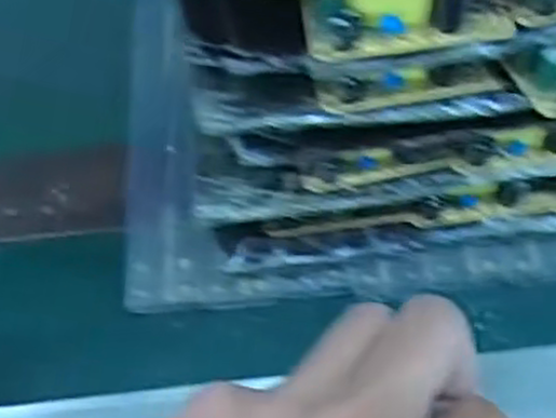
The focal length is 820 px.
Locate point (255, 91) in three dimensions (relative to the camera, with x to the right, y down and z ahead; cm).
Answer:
(-0.8, -4.3, 29.8)

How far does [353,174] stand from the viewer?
33.5 cm

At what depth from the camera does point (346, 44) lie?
0.26 meters

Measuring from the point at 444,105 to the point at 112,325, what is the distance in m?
0.17

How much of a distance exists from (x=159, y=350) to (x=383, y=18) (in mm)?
183

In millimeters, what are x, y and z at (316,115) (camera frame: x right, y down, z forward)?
(14, -33, 288)

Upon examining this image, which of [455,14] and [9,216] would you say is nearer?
[455,14]

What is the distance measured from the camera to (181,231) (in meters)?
0.38

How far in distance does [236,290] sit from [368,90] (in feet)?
0.39

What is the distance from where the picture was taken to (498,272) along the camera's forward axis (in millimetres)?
357

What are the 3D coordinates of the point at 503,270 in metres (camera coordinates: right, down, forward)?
(0.099, 0.027, 0.357)

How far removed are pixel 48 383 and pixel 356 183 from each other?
15.7 cm

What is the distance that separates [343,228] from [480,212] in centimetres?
6.0

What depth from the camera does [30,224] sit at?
0.39 m

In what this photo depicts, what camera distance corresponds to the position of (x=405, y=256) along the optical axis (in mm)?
362

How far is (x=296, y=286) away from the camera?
14.24 inches

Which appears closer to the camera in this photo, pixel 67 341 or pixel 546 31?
pixel 546 31

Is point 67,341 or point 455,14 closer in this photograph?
point 455,14

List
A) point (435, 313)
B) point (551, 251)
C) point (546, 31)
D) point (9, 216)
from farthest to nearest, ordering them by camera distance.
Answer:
1. point (9, 216)
2. point (551, 251)
3. point (546, 31)
4. point (435, 313)

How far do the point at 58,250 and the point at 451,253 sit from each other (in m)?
0.18

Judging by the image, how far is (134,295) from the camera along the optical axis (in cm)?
36.3

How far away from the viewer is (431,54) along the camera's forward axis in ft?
0.86

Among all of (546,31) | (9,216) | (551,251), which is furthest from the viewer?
(9,216)
